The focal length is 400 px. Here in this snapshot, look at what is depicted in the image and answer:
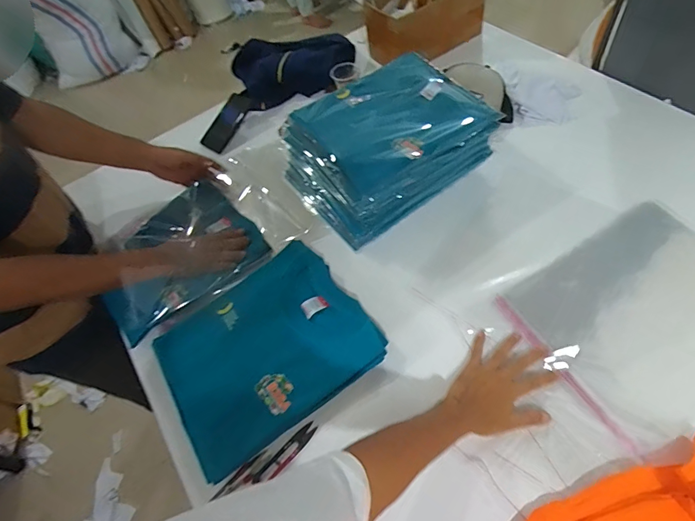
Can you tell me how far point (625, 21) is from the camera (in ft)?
2.703

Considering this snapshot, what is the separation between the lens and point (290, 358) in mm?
683

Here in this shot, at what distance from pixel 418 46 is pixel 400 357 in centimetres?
83.3

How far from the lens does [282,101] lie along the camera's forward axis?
110.7cm

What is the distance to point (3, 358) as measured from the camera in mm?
843

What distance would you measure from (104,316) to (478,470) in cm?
77.3

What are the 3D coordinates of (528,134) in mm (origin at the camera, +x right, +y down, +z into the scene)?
(413, -287, 894)

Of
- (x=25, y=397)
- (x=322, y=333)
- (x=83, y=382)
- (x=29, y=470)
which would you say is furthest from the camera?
(x=25, y=397)

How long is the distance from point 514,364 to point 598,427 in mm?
141

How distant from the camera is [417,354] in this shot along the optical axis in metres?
0.677

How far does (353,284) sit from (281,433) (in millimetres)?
281

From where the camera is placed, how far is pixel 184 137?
1063 mm

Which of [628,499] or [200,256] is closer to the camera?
[628,499]

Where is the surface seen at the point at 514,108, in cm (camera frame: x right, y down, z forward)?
(39.5, -36.0, 93.0)

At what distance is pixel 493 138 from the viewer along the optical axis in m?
0.900

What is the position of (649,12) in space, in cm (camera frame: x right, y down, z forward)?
(62.2, -51.0, 79.1)

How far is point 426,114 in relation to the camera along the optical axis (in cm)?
77.2

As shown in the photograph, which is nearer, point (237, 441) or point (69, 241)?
point (237, 441)

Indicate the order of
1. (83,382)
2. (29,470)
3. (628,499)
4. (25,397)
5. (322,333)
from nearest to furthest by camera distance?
1. (628,499)
2. (322,333)
3. (83,382)
4. (29,470)
5. (25,397)

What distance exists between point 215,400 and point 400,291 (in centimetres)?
36.2

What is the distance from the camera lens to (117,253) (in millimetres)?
776

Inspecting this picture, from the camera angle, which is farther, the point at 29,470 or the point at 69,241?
the point at 29,470

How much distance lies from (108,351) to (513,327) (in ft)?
2.866
